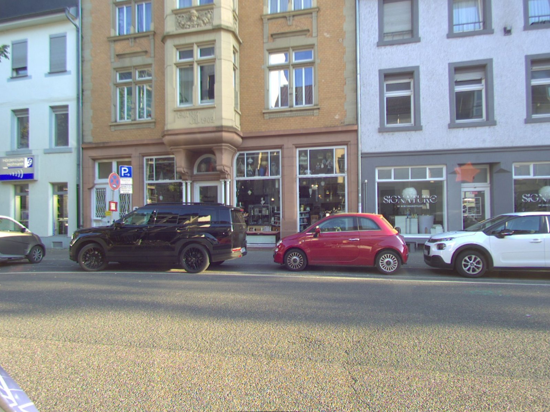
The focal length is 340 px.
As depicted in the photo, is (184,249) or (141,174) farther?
(141,174)

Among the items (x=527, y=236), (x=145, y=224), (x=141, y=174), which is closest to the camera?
(x=527, y=236)

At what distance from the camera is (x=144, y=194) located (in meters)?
14.5

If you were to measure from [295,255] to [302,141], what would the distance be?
555 centimetres

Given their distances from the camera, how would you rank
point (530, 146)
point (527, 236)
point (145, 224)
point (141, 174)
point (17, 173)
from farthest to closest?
point (17, 173) > point (141, 174) > point (530, 146) > point (145, 224) > point (527, 236)

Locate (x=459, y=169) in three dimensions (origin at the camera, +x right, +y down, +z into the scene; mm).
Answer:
(6351, -1208, 11889)

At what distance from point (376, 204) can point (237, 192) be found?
5374 mm

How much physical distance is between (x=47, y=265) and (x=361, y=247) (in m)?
9.37

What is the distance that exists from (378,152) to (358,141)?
2.76 feet

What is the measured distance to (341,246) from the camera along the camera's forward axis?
8524 mm

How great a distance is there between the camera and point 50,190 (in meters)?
15.5

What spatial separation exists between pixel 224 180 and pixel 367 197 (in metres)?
5.39

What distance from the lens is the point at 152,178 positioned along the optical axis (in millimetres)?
14320

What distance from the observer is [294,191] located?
42.8ft

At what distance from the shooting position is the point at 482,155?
38.4 feet

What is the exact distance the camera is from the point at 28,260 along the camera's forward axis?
10773 millimetres

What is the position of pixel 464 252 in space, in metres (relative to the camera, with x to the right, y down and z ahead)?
(4.32, 1.04, 7.88)

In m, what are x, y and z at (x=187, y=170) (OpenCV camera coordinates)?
(-3.46, -1.35, 13.44)

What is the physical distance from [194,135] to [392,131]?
716 cm

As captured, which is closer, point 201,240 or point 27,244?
point 201,240

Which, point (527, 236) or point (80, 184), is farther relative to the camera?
point (80, 184)

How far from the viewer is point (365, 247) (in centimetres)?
840

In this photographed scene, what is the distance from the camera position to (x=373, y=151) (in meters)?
12.4
